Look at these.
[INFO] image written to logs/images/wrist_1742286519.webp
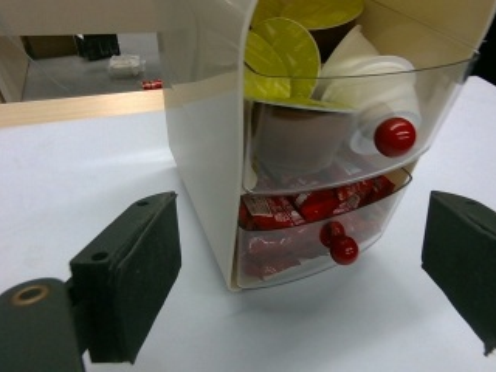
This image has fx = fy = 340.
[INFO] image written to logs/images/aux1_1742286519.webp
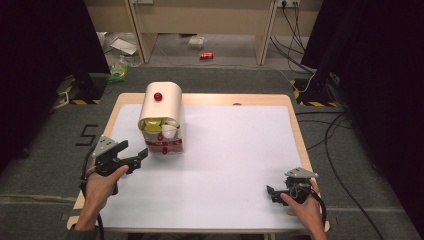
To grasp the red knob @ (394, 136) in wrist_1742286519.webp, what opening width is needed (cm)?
1.7

